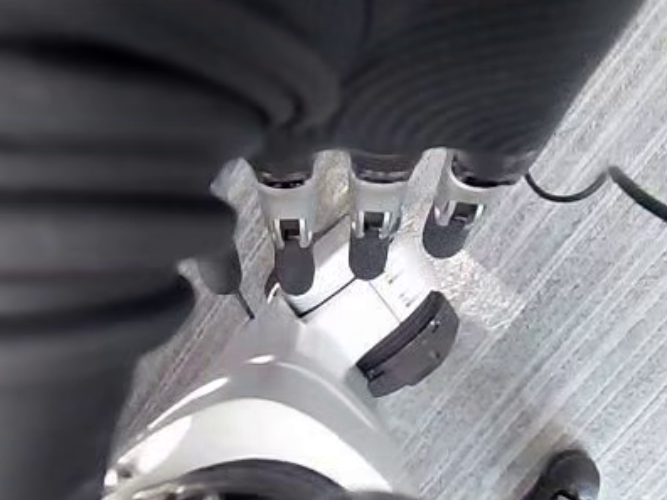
A string stretched from the surface at (509,401) to the surface at (253,463) would measure 60.1 cm.
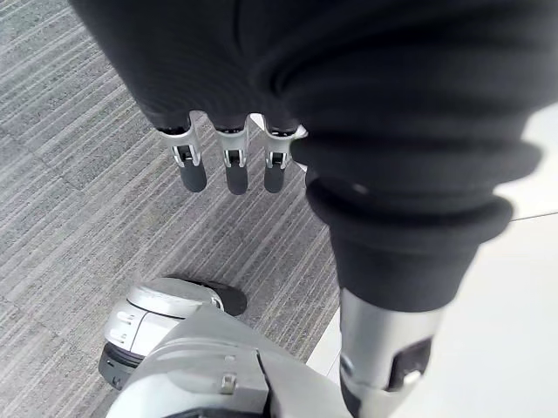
A string stretched from the surface at (309,239) to the surface at (218,125) would measure 55.3 cm.
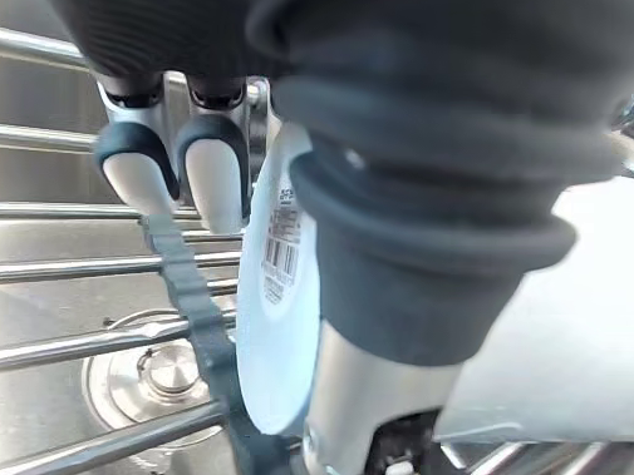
A string stretched from the surface at (323,257) to the surface at (527,394) would measure 7.0 cm.
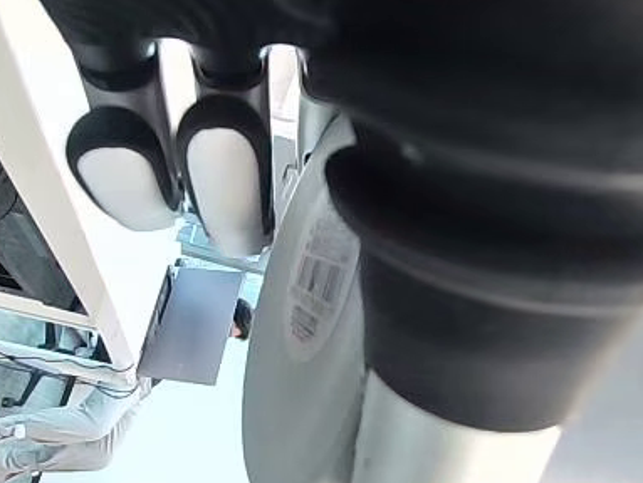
A string stretched from the surface at (245,64) to the surface at (155,57) would measure 1.9 cm.
